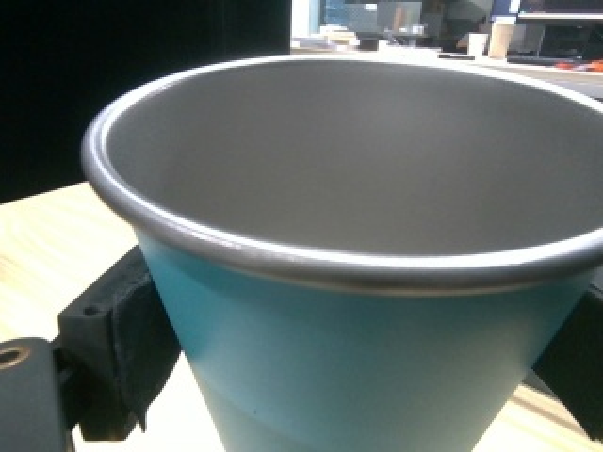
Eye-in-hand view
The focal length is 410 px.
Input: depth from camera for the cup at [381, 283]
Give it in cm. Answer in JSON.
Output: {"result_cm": 4.0}
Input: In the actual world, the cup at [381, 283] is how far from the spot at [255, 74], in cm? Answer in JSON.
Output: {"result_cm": 7.5}
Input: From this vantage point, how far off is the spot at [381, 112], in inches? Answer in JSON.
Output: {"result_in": 4.4}
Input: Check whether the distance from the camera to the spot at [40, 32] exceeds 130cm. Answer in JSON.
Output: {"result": false}
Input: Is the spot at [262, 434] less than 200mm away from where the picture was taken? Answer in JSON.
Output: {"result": true}
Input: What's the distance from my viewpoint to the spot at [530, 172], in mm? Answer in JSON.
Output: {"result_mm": 86}
